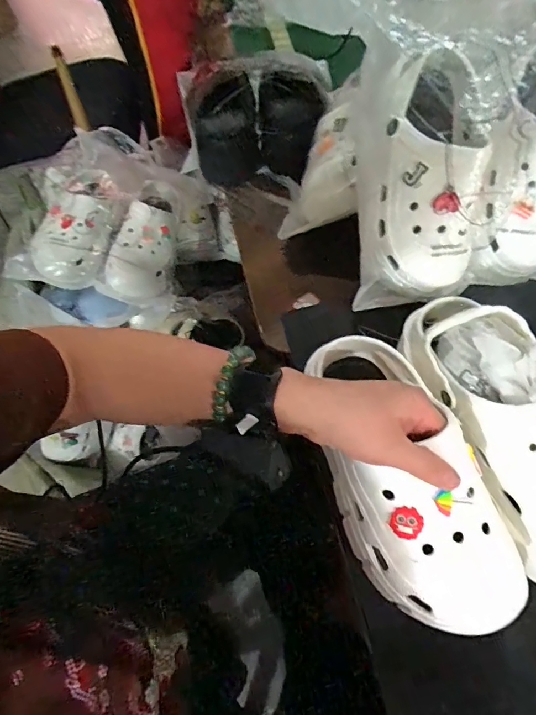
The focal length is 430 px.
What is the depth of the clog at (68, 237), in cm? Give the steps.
Edges: (107, 173), (50, 285)
Actual size: about 22.5 cm
Size in pixels = sqrt((107 - 50)^2 + (285 - 173)^2) = 126 px
Depth = focal length * actual size / size in pixels = 430 * 22.5 / 126 = 76.8 cm
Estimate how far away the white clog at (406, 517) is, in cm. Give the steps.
Edges: (338, 338), (474, 637)
Actual size: about 26.0 cm
Size in pixels = sqrt((474 - 338)^2 + (637 - 338)^2) = 328 px
Depth = focal length * actual size / size in pixels = 430 * 26.0 / 328 = 34.1 cm
